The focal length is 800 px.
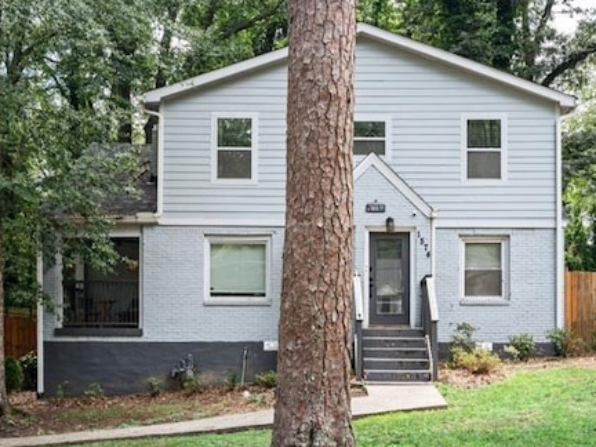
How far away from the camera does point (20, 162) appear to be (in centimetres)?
1249

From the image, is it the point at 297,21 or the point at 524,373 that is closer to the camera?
the point at 297,21

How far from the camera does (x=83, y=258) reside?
541 inches

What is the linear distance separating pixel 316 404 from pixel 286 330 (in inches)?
23.2

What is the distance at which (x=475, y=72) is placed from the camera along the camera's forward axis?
1545cm

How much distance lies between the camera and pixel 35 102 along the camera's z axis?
1226 centimetres

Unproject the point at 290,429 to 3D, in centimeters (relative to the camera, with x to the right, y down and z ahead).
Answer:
(-6, 151, 587)

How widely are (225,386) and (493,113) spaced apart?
7286 millimetres

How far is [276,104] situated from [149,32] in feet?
11.3

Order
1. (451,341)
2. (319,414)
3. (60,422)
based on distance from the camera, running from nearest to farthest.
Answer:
(319,414), (60,422), (451,341)

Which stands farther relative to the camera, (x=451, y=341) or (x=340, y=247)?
(x=451, y=341)

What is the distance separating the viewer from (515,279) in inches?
609

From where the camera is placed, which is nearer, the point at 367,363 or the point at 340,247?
the point at 340,247

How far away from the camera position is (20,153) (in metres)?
12.4

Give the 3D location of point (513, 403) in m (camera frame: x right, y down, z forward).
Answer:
(2.68, 2.23, 9.98)

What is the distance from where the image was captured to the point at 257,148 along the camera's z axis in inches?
608

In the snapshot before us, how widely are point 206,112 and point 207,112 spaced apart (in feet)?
0.09

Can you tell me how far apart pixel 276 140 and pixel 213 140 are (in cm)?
122

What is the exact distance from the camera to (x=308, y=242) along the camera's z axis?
6009mm

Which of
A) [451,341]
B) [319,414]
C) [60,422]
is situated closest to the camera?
[319,414]

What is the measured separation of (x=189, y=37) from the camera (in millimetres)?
14062

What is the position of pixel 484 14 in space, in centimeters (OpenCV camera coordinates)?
(549, -614, 2363)

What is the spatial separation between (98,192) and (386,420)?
6.10m
